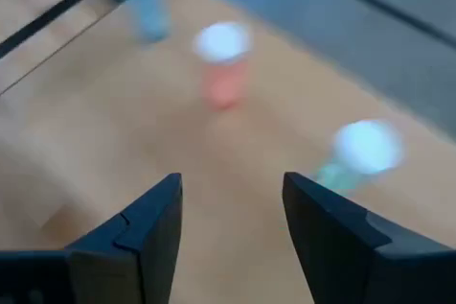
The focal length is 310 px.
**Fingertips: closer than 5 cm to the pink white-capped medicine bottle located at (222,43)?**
no

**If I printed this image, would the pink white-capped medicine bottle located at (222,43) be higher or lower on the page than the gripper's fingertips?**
higher

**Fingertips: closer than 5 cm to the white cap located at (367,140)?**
no

